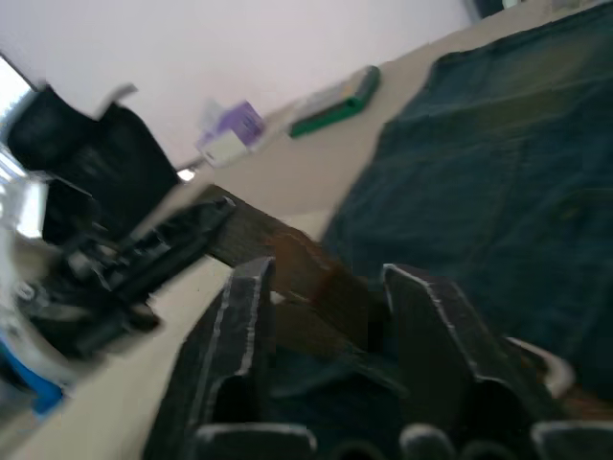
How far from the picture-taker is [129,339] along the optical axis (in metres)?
0.192

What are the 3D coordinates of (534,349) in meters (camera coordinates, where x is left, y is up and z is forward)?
(-0.101, -0.055, 0.167)

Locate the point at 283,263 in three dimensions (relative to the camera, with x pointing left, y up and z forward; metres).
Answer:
(0.011, -0.016, 0.166)

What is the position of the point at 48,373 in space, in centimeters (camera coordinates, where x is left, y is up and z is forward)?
(11.8, -6.6, 16.7)

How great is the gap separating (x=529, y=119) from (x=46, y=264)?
0.331 meters

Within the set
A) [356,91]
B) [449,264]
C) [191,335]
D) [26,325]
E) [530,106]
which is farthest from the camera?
[356,91]

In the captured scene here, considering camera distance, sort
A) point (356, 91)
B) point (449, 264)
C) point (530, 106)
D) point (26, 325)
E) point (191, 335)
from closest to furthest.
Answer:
point (191, 335) < point (26, 325) < point (449, 264) < point (530, 106) < point (356, 91)

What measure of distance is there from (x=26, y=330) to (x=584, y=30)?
472 mm

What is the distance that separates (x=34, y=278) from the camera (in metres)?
0.181

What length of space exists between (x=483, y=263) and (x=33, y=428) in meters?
0.494

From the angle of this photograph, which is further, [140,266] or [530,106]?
[530,106]

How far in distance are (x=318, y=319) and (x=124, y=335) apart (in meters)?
0.101

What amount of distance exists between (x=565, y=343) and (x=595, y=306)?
0.023 metres

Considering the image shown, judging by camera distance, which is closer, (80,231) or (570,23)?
(80,231)

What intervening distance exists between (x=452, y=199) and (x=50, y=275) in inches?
9.87

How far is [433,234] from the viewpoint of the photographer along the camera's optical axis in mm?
258

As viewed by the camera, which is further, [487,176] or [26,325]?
[487,176]

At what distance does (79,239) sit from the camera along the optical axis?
19.7 cm

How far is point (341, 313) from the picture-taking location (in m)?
0.166

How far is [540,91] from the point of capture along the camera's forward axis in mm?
302

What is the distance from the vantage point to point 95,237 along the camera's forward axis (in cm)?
20.1

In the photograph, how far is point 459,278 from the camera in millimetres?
218

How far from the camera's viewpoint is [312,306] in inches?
6.18
